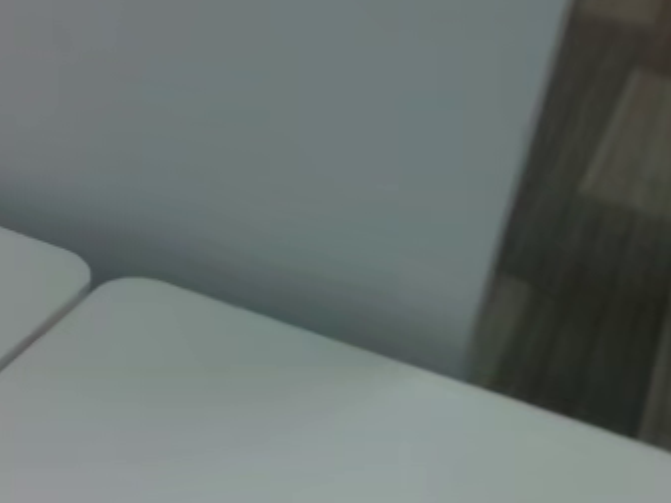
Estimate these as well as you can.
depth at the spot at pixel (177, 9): 63.6 centimetres
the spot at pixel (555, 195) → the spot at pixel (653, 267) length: 30.6 centimetres
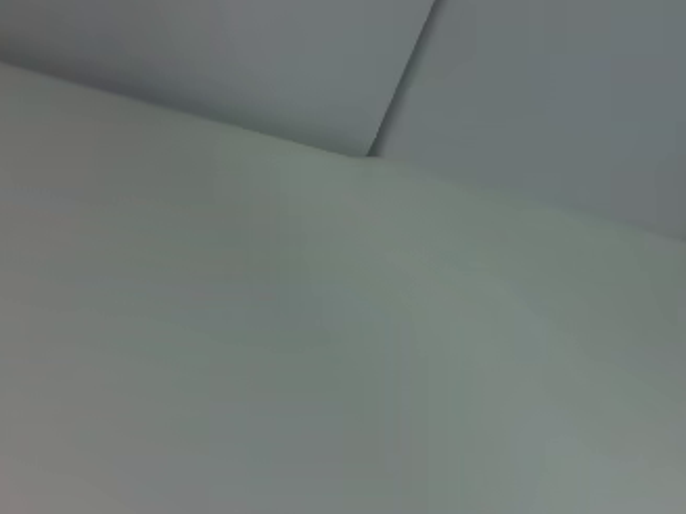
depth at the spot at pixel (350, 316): 73.8 centimetres
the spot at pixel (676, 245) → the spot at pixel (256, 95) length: 47.8 centimetres
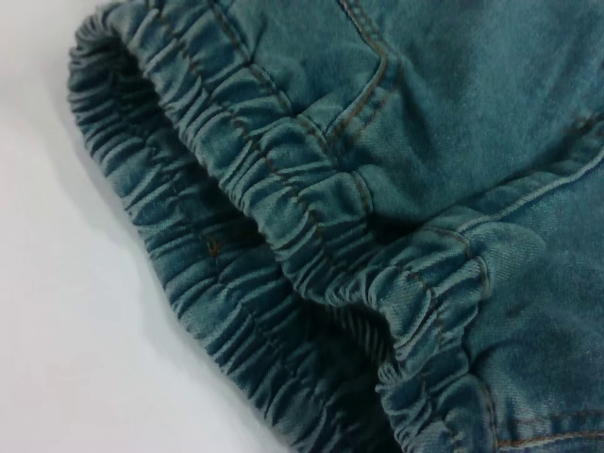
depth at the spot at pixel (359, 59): 22.3 centimetres
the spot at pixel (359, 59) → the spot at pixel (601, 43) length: 12.0 centimetres
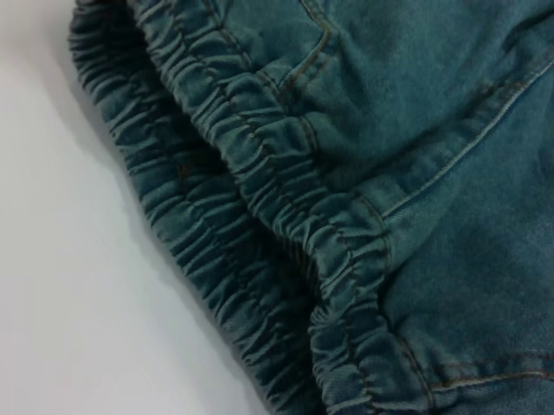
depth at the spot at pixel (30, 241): 19.3 centimetres
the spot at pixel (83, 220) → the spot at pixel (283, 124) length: 8.8 centimetres
